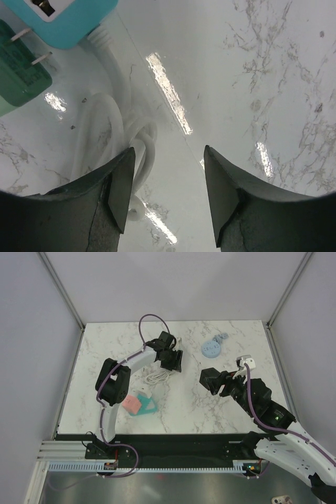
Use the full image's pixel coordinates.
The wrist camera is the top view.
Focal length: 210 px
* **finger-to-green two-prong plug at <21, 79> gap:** 98 millimetres
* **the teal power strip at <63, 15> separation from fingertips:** 102 millimetres
